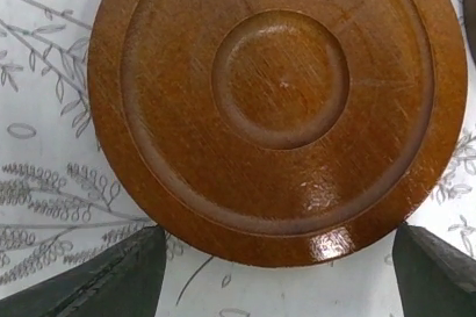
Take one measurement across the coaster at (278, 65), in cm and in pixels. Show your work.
Physical size ≈ 10.5 cm
Opposite edges: (88, 78), (466, 78)
Size in the image = 466 - 88 = 378 px
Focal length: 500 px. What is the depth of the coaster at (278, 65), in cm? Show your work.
Depth = focal length * physical size / size in the image = 500 * 10.5 / 378 = 13.9 cm
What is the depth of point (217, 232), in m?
0.140
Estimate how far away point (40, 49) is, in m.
0.148
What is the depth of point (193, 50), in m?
0.139
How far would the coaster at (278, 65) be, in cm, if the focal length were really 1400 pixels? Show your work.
Depth = focal length * physical size / size in the image = 1400 * 10.5 / 378 = 38.9 cm
